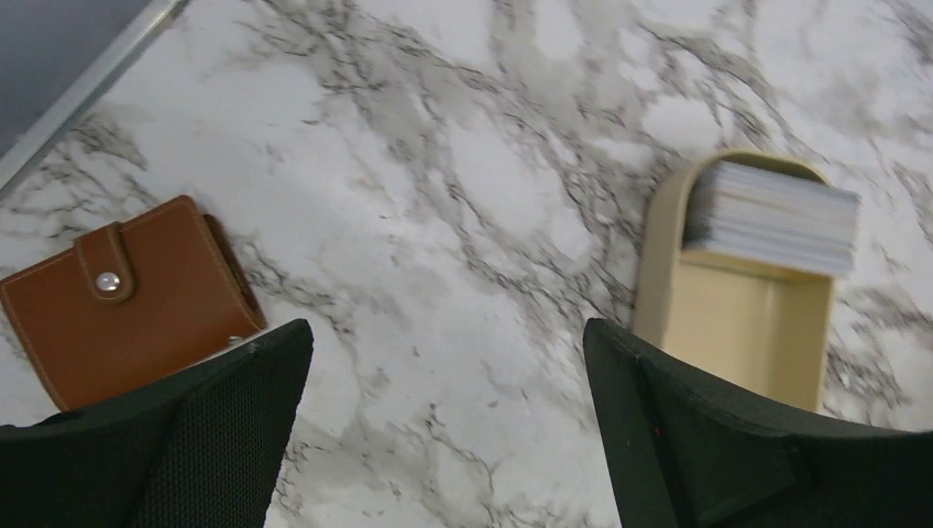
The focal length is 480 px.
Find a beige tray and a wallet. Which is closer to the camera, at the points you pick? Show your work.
Beige tray: at (730, 312), depth ≈ 30.1 cm
Wallet: at (138, 303), depth ≈ 24.1 cm
Compare the depths: 24.1 < 30.1
Answer: wallet
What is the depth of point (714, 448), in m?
0.073
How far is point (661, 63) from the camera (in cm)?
30.1
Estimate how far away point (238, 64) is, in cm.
26.3
